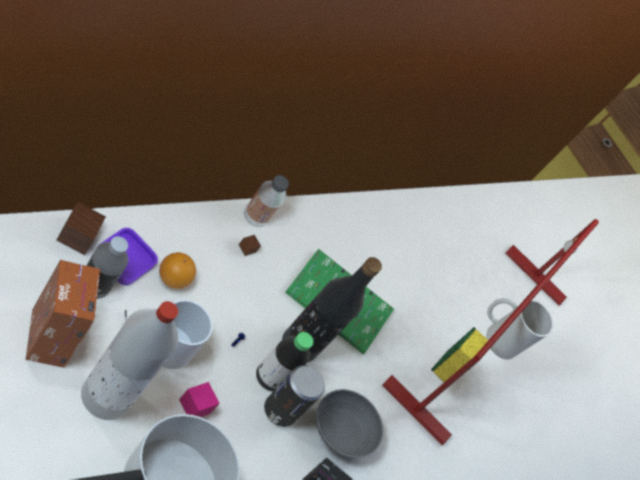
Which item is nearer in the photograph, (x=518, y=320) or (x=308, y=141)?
(x=518, y=320)

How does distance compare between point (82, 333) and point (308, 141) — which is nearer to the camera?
point (82, 333)

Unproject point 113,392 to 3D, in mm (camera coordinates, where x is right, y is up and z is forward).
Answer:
(-333, -246, 2136)

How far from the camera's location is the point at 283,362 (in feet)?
7.58

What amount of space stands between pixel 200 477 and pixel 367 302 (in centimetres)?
53.2

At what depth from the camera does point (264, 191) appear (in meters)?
2.50

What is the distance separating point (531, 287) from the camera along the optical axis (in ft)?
9.21

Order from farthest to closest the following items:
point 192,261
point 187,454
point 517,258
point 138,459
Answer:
point 517,258 → point 192,261 → point 187,454 → point 138,459

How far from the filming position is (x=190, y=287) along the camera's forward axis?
7.962 feet

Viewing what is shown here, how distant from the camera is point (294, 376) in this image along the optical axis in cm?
227.4

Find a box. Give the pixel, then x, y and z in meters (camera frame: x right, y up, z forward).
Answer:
[63,314], at (-0.403, -0.117, 2.084)

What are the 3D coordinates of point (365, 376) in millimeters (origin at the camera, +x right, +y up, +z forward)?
(86, -257, 2495)

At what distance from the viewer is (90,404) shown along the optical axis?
219.3 cm

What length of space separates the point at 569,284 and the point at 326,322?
29.42 inches

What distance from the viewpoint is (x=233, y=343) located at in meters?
2.39

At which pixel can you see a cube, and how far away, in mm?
(81, 228), 2320 mm

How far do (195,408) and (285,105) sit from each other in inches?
31.35

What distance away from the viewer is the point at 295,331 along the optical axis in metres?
2.41

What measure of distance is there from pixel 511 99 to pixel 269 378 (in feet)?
3.59
